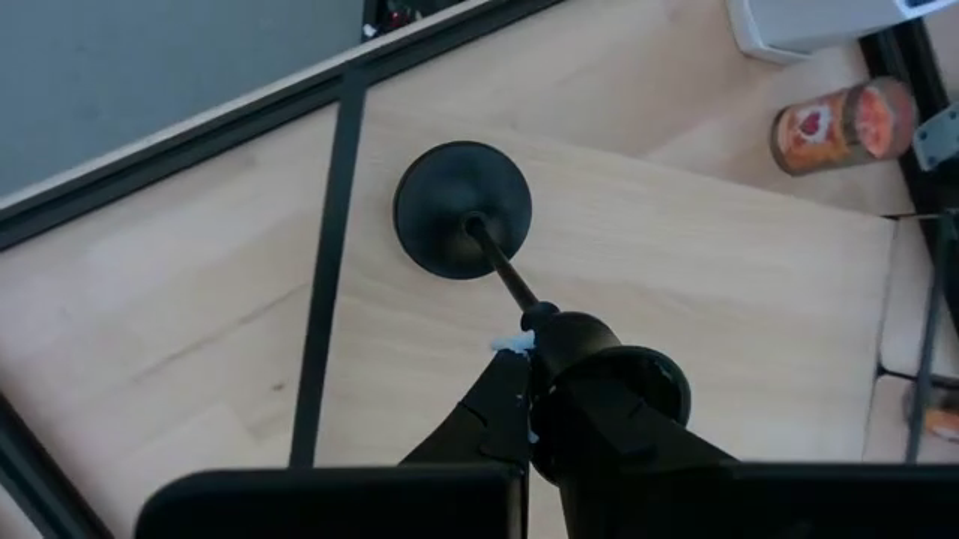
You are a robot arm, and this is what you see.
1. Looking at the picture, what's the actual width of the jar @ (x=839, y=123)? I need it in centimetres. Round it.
7 centimetres
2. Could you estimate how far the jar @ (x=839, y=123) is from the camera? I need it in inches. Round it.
17 inches
